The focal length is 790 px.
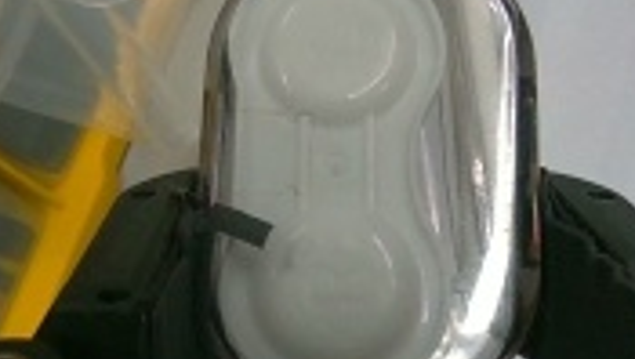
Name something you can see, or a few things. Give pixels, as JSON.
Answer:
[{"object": "clear oval case", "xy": [364, 179]}]

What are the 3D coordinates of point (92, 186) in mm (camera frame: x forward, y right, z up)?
(277, -80, -3)

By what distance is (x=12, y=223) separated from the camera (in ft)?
0.841

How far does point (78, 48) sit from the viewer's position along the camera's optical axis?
0.264 metres

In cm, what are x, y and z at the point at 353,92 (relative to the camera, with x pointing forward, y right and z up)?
(9.4, 0.4, 1.0)

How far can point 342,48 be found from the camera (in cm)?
9.6

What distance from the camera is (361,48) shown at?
0.316ft

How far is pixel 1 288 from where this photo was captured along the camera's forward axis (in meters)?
0.259

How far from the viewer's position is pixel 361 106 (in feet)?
0.307

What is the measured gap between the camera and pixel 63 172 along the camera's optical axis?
10.76 inches

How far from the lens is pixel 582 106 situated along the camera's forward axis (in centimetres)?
28.3
